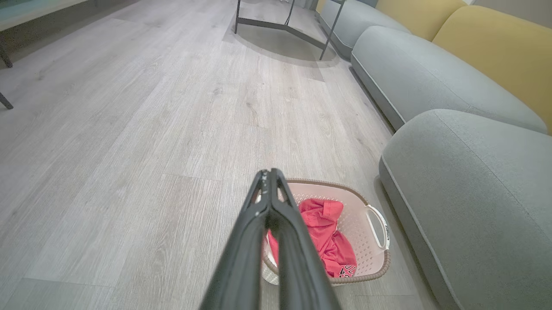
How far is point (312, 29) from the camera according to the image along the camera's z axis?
2.348 meters

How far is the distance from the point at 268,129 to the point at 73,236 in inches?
27.15

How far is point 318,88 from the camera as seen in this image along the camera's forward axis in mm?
1330

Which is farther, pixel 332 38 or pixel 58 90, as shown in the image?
pixel 332 38

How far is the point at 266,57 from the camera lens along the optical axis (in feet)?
4.857

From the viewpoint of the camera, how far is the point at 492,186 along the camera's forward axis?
1.419ft

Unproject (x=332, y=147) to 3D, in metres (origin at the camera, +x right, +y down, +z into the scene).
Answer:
(0.258, 0.001, 0.921)

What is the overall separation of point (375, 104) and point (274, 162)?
3.033 feet

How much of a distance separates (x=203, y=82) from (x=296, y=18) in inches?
80.97

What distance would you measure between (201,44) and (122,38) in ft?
1.474

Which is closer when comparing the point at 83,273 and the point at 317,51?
the point at 83,273

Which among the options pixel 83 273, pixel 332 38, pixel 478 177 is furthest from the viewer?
pixel 332 38

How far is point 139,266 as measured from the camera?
456 millimetres

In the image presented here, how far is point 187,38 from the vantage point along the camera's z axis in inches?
55.18

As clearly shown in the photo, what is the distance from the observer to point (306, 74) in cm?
143.7

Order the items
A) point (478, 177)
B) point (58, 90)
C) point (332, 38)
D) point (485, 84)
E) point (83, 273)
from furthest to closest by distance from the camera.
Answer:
point (332, 38)
point (485, 84)
point (58, 90)
point (478, 177)
point (83, 273)

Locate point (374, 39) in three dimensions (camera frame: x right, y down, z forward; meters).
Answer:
(0.696, -0.741, 1.424)

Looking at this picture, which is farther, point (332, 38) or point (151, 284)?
point (332, 38)

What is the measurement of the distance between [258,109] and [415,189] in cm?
70.3

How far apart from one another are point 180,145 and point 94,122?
315 millimetres

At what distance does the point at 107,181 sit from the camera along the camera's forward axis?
583 mm

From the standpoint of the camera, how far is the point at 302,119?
1.023 m

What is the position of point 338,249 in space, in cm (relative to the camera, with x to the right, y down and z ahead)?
(17.0, 27.0, 54.7)
